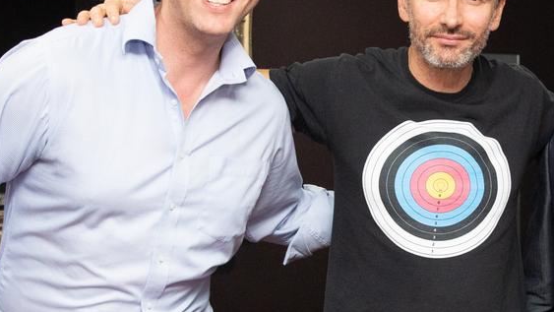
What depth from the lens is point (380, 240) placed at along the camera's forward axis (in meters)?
2.24

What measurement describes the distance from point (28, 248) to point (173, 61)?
1.47 ft

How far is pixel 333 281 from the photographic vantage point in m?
2.31

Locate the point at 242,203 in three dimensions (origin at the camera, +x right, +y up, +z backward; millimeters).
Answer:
(-66, -93, -2195)

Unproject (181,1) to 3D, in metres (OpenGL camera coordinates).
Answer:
(-0.18, 0.29, -2.15)

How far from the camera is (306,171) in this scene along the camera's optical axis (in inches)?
192

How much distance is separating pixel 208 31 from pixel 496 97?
0.67 m

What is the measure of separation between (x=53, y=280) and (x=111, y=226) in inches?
5.5

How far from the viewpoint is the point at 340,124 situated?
7.75 feet

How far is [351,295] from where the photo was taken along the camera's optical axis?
7.40 feet

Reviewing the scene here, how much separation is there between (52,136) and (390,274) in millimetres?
709

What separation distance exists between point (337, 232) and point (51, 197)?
617 millimetres

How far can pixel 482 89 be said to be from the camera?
2.39 m

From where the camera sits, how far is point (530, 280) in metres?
2.51

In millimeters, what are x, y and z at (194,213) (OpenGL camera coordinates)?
(-155, -108, -2128)

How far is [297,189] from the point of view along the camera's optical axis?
2.51 metres

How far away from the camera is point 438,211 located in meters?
2.25

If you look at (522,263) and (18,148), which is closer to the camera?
(18,148)

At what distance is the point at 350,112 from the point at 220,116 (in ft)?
1.01
